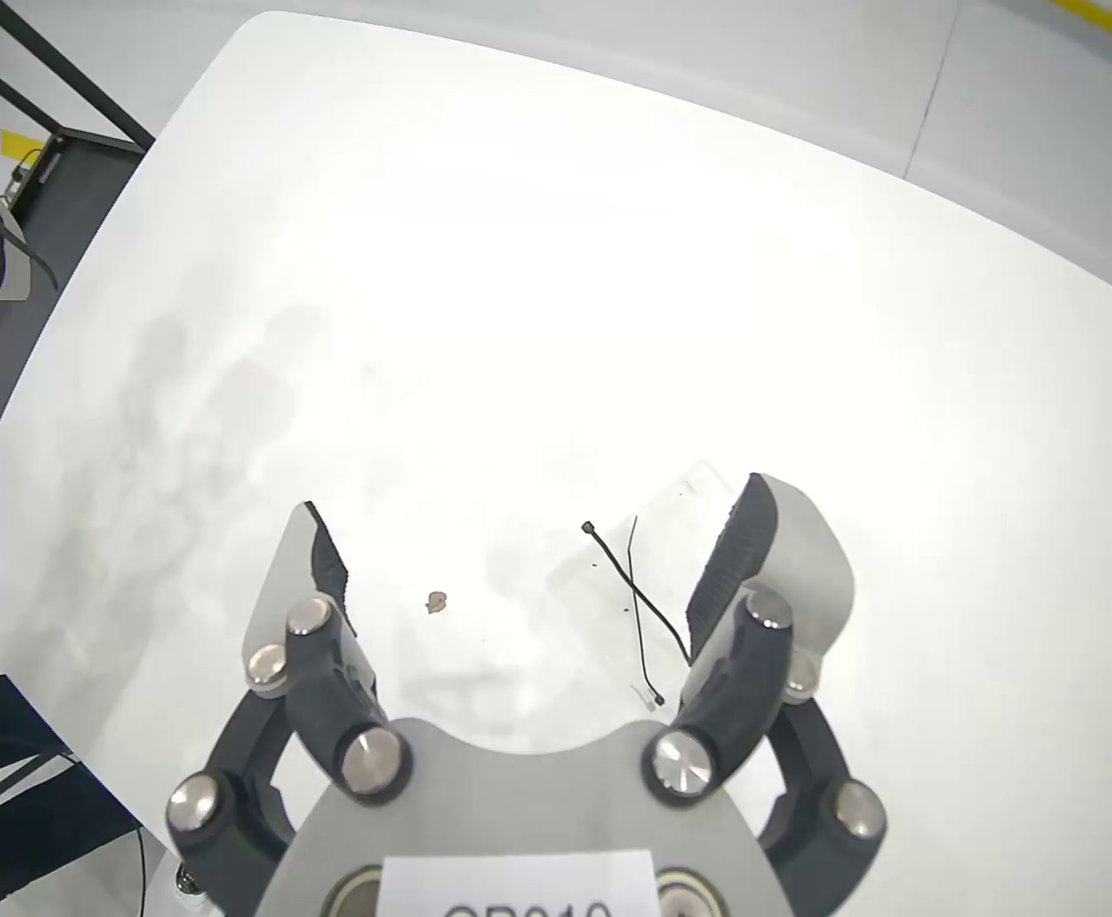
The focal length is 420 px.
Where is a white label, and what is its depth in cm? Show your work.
Pixel: (521, 886)
Edge pixels: (380, 883), (655, 883)
Apparent span = 655 - 380 = 275 px
True span ≈ 3.2 cm
Depth = focal length · true span / apparent span = 420 · 3.2 / 275 = 4.9 cm
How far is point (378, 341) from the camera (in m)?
0.268
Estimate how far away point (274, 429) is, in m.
0.269
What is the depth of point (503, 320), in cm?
25.8
